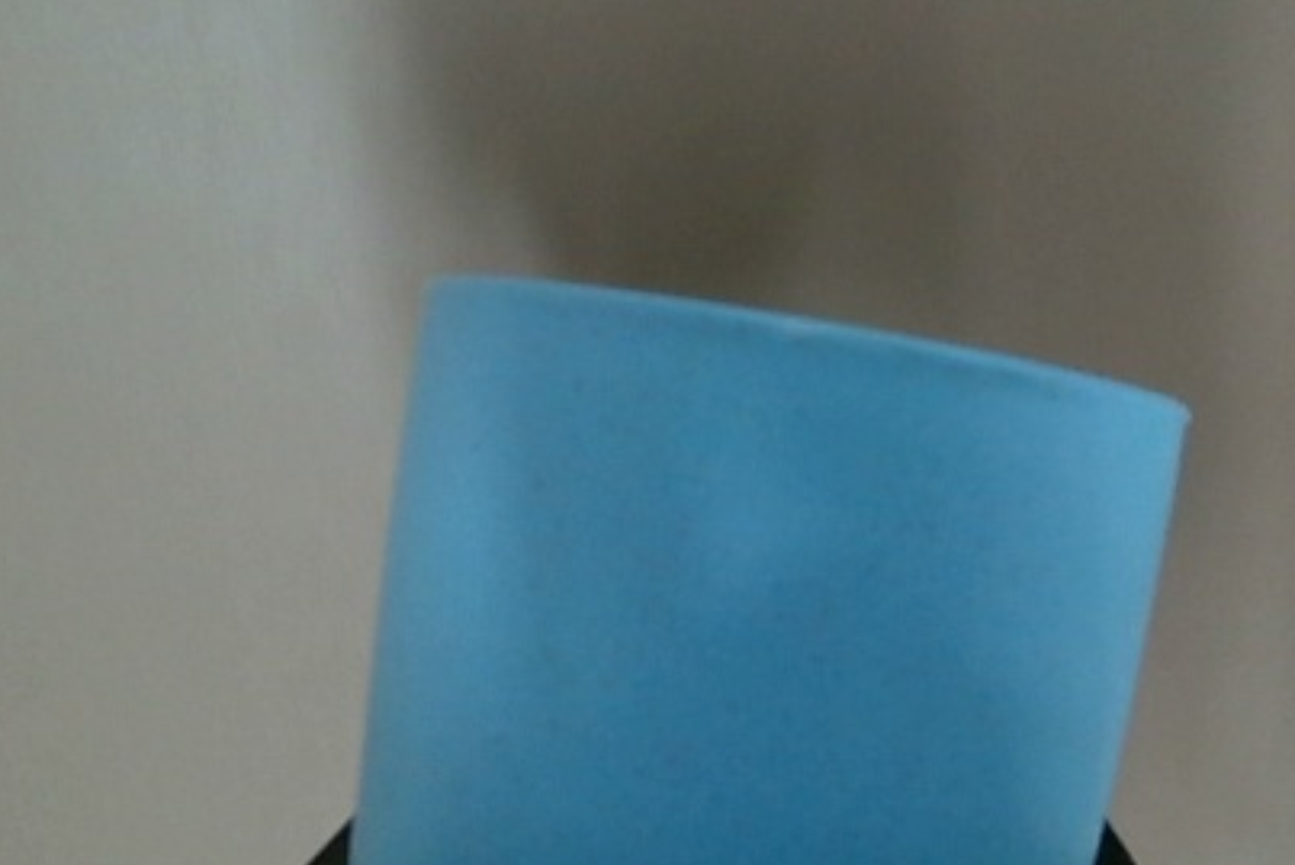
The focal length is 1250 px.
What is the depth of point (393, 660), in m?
0.104
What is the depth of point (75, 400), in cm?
29.2
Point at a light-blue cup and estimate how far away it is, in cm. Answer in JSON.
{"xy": [763, 631], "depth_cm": 9.1}
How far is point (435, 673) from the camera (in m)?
0.100
